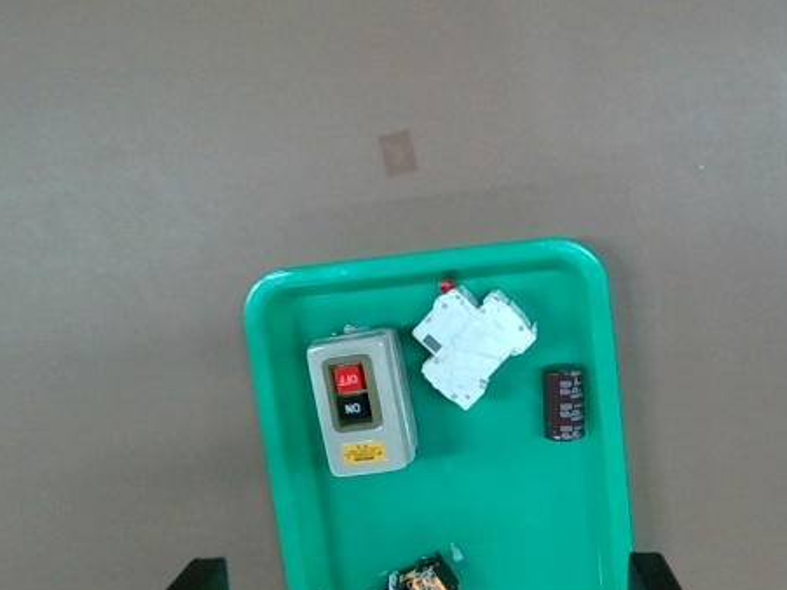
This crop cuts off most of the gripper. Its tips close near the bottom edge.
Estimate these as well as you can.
Looking at the gripper, is the green tray at (295, 582) off to its left or its right? -> Left.
How far must you still advance to be level with the green tray at (295, 582) in centimeters? -> 34.0 centimeters.
